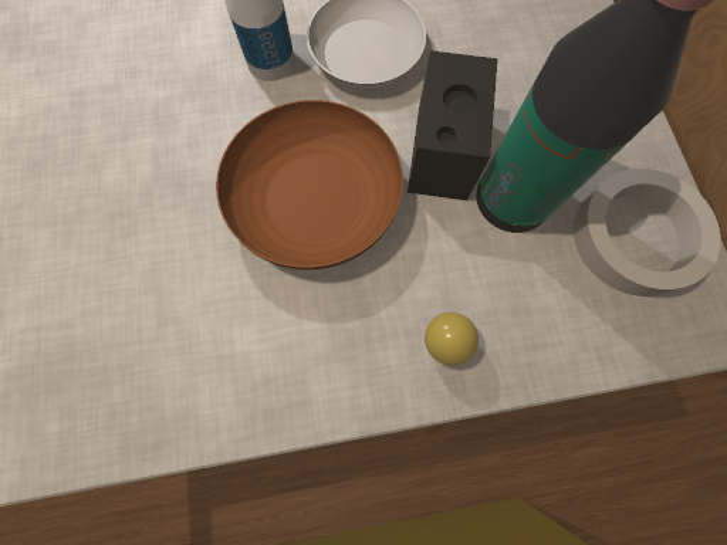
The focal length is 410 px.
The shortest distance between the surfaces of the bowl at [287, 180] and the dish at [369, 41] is 3.6 cm.
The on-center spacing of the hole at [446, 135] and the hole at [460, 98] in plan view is 3.4 cm.
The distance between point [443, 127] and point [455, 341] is 15.7 cm.
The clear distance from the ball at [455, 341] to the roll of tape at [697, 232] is 11.7 cm.
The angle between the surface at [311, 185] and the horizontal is 0 degrees.
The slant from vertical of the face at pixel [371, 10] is 38 degrees.
